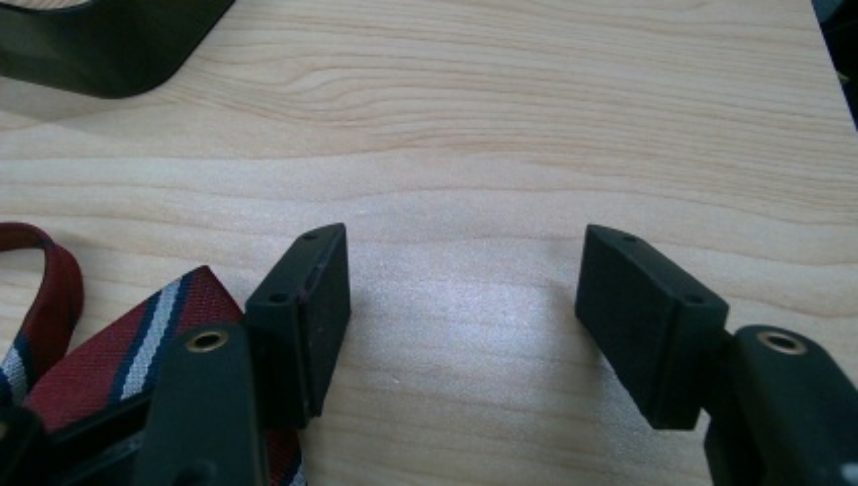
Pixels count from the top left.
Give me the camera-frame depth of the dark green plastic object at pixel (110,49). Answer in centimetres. 12.9
